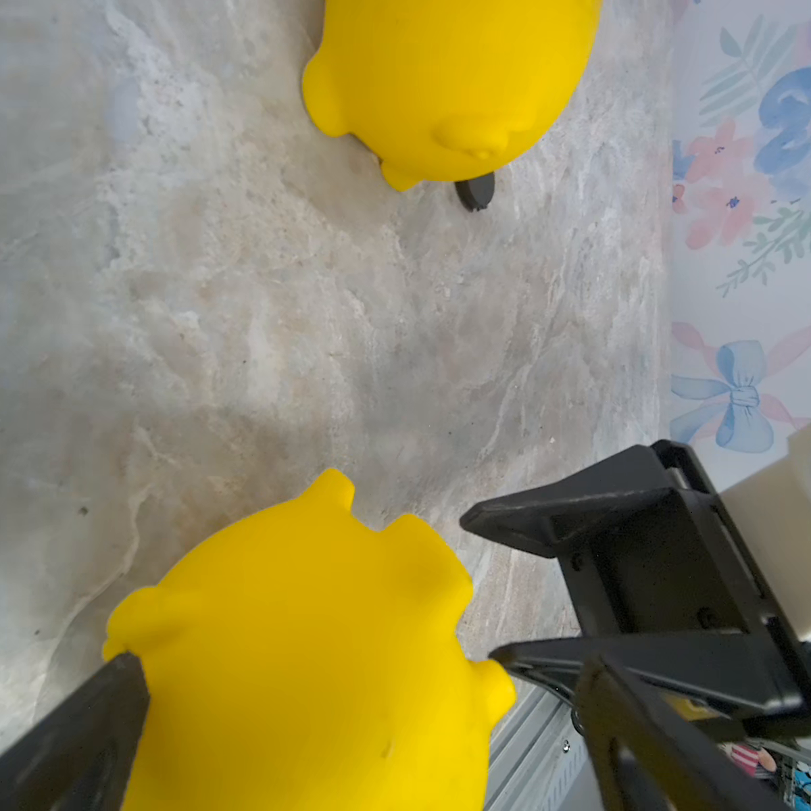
If the hand keeps moving straight where it points, how far until the fingertips are level with the piggy bank at (449,80)?
A. 8 centimeters
B. 12 centimeters
Answer: B
L/R offset to the piggy bank at (449,80) from the tips?
A. 3 centimeters to the left
B. 3 centimeters to the right
Answer: B
Compute the up-down displacement of the piggy bank at (449,80) from the gripper's pointing axis in the gripper frame.
A. 11 centimeters up
B. 11 centimeters down
Answer: A
